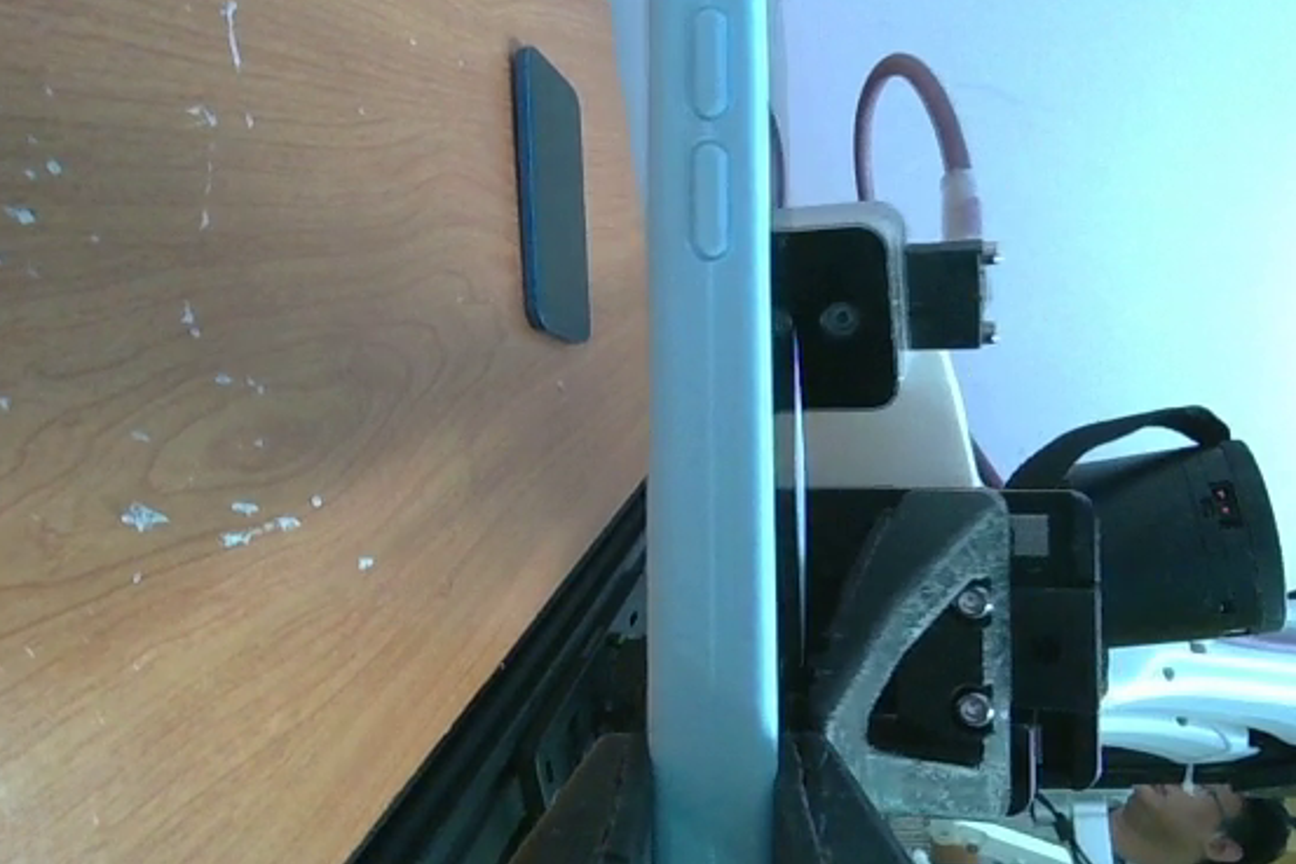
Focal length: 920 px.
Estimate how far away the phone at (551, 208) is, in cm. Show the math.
True size ≈ 15.0 cm
Edge pixels: (544, 58), (558, 338)
Apparent size = √((558 − 544)² + (338 − 58)²) = 280 px
Depth = focal length × true size / apparent size = 920 × 15.0 / 280 = 49.3 cm
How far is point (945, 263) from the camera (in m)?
0.195
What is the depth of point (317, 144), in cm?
29.8
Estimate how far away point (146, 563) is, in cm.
21.8
